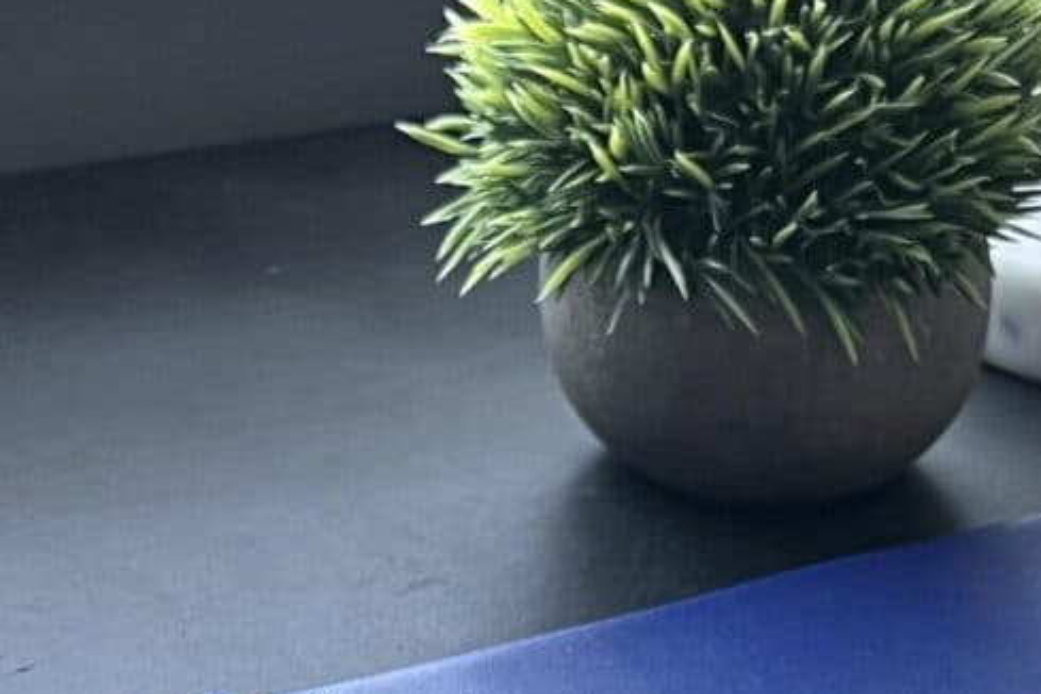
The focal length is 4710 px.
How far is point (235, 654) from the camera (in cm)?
102.9
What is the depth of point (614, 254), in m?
1.042
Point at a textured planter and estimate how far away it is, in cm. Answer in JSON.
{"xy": [763, 390], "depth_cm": 106.4}
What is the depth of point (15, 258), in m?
1.243
